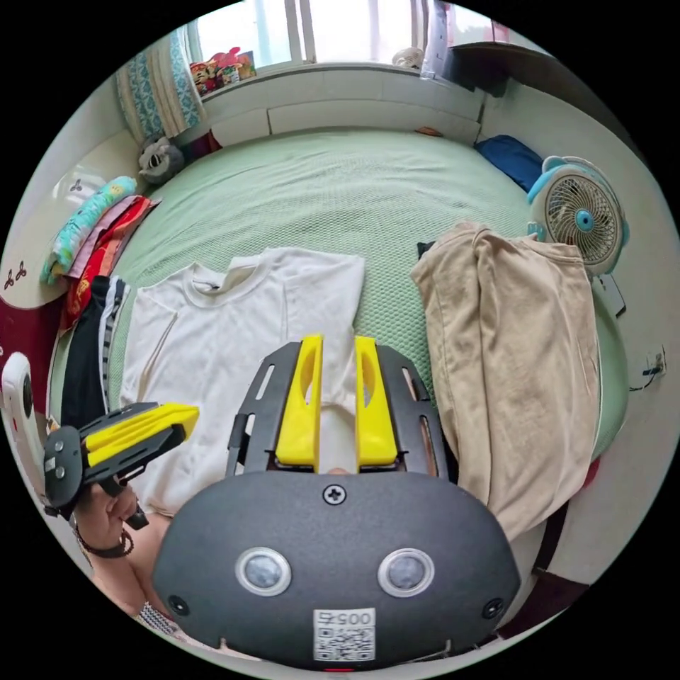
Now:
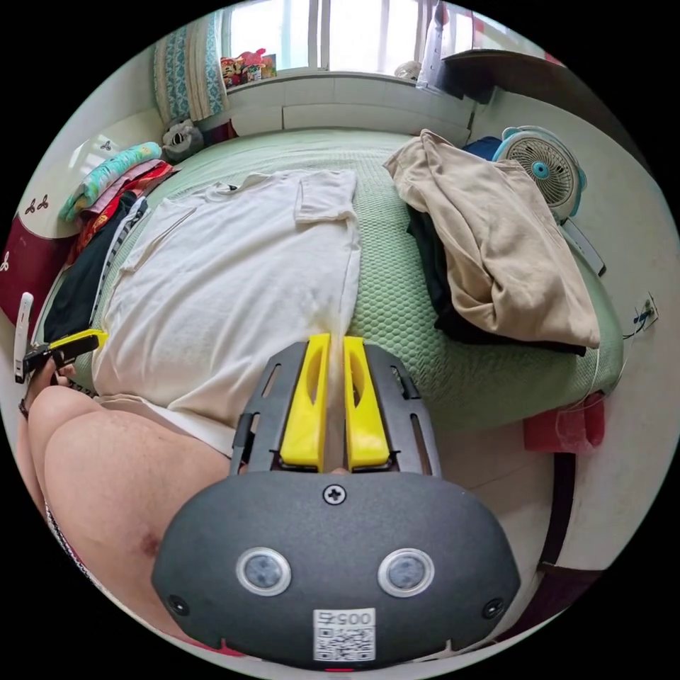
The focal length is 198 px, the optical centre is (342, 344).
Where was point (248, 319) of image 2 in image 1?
hidden
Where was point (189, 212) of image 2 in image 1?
[171, 320]
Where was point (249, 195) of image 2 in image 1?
[235, 305]
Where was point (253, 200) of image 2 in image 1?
[242, 318]
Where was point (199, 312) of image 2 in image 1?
hidden
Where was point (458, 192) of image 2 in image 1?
[505, 414]
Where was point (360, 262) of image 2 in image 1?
hidden
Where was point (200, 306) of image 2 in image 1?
hidden
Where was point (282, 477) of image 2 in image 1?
on the gripper
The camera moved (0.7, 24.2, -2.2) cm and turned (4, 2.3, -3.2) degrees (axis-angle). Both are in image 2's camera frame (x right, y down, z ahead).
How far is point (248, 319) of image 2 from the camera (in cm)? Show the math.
In image 1: hidden, so can't triangulate
Depth by eye ≈ 18.9 cm
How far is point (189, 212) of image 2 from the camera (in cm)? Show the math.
In image 1: (171, 320)
Lens distortion: too large to triangulate
Depth by eye ≈ 29.2 cm
